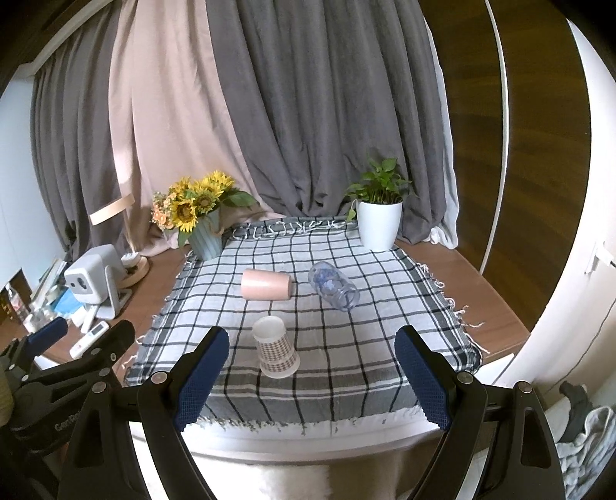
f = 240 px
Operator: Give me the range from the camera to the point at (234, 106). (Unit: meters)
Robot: 0.620 m
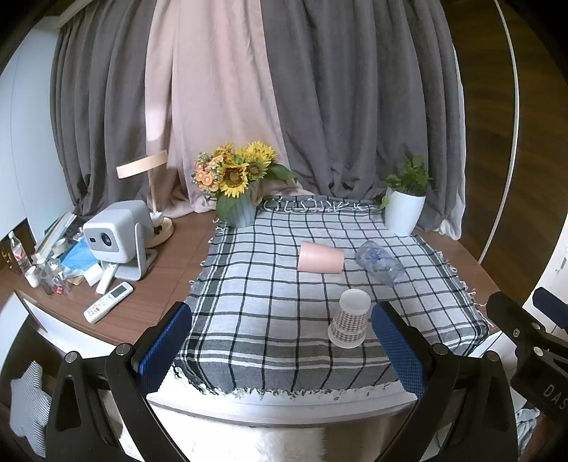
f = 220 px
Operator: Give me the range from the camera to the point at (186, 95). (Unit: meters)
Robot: 0.562 m
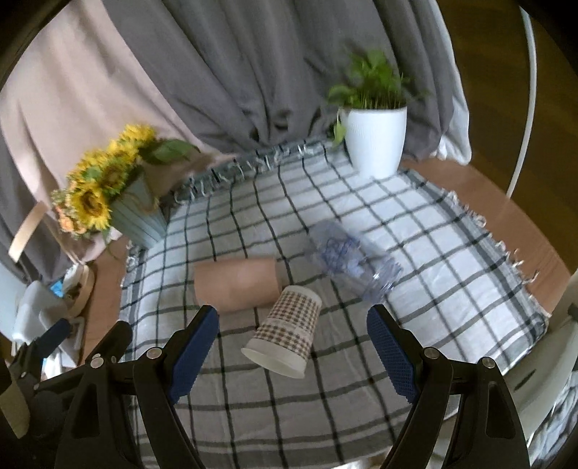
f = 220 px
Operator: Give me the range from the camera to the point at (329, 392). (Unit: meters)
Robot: 0.208 m
